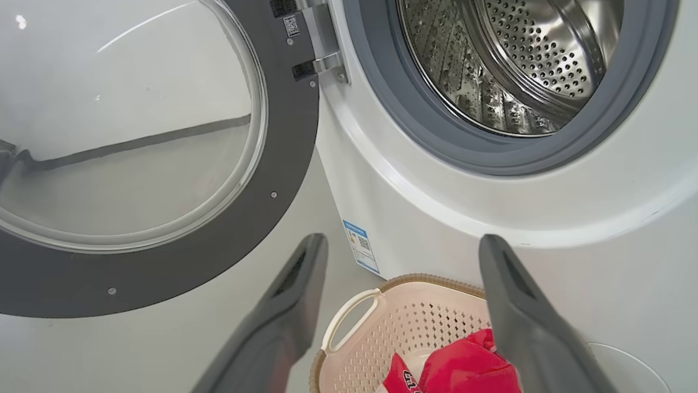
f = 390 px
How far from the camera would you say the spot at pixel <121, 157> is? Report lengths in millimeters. 425
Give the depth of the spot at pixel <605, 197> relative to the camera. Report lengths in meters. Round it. 0.31
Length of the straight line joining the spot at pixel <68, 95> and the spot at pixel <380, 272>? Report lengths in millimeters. 497
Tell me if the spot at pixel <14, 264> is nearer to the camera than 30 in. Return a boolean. true
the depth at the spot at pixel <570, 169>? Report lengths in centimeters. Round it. 33
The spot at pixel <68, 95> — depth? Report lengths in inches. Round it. 15
